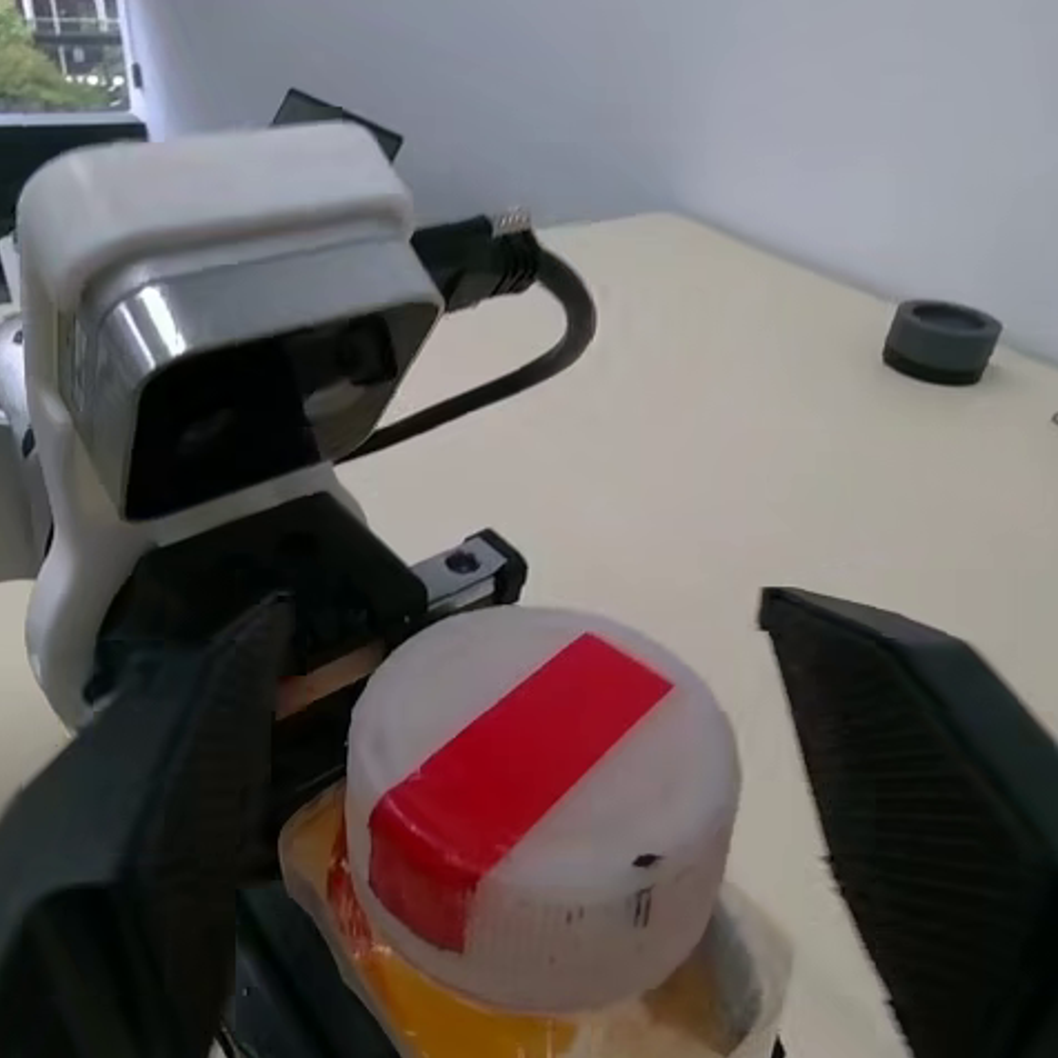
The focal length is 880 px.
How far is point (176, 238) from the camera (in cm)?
10.3
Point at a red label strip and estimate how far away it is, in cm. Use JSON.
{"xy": [456, 816], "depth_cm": 8.9}
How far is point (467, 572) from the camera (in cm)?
17.6
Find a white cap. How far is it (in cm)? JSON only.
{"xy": [545, 772], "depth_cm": 9.3}
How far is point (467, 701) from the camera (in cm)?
10.1
